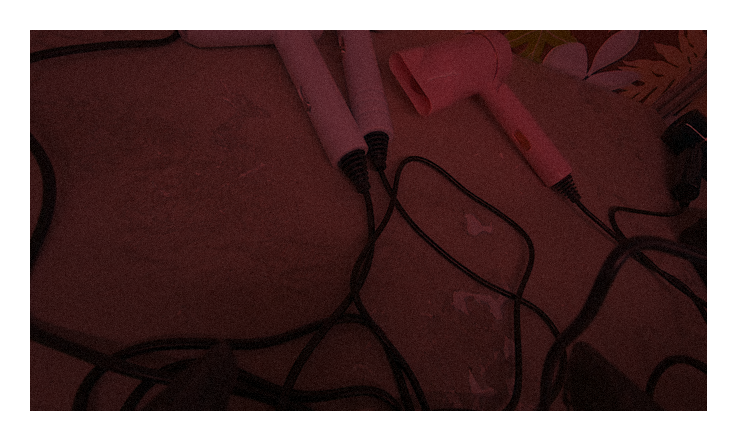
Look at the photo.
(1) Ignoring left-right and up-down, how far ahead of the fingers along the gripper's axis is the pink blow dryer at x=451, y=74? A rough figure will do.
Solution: Approx. 29 centimeters.
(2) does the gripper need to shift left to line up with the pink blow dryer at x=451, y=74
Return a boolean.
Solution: False
